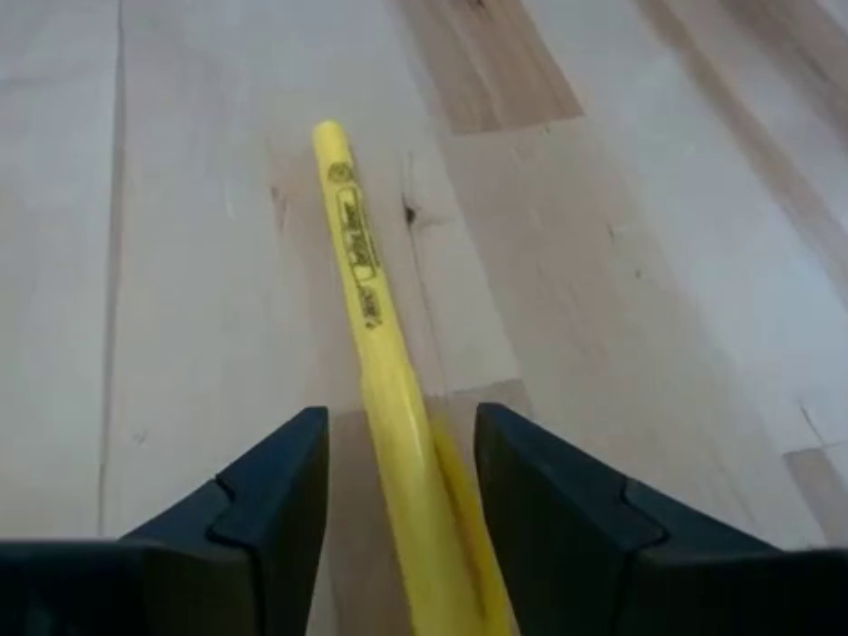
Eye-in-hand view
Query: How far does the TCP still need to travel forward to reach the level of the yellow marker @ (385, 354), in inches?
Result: That'd be 0.7 in.
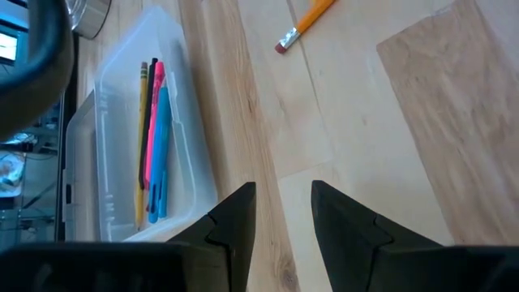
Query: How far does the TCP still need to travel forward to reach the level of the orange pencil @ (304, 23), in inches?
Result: That'd be 4.0 in.
